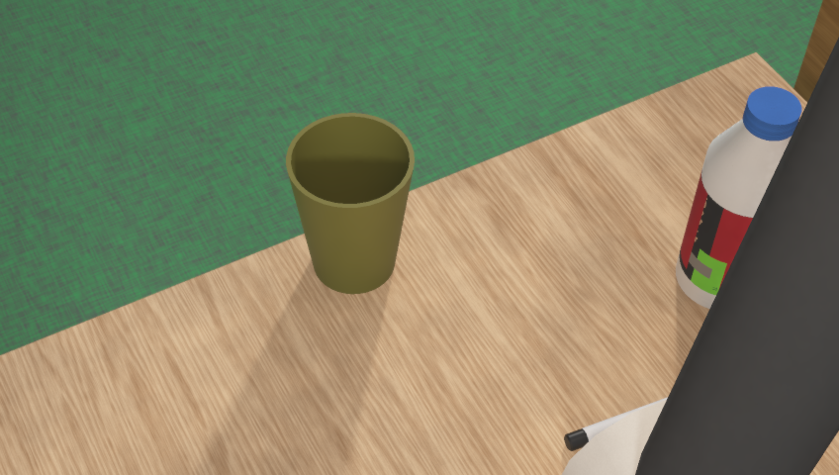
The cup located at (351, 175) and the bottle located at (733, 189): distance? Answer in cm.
approx. 23.7 centimetres

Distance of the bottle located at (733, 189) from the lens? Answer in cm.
approx. 75.0 centimetres

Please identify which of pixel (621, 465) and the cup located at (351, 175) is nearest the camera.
pixel (621, 465)

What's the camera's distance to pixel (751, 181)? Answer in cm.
approx. 74.5 centimetres

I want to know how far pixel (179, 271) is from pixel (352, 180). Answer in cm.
approx. 110.7 centimetres

